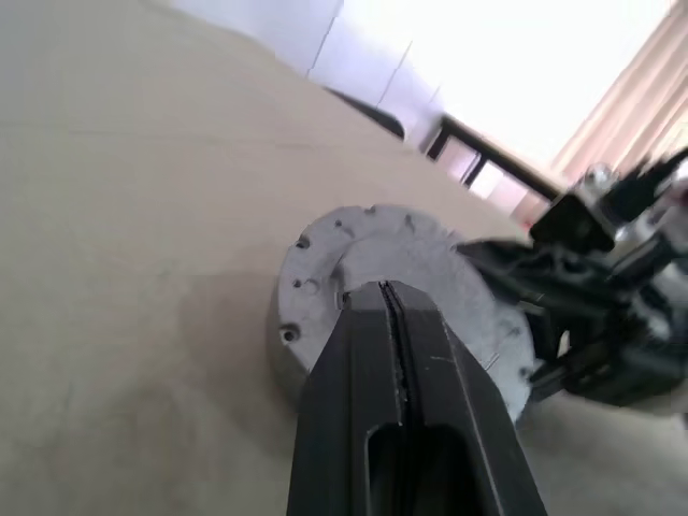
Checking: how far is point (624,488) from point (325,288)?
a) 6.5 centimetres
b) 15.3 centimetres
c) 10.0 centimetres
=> b
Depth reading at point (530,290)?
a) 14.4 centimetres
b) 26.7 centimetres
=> a
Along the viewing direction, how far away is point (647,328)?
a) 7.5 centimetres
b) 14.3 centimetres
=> b
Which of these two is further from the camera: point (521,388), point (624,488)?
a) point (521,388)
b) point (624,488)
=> b
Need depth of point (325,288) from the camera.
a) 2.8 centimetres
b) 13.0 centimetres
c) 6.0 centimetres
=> b
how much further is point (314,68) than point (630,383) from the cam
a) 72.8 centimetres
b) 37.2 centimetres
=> a
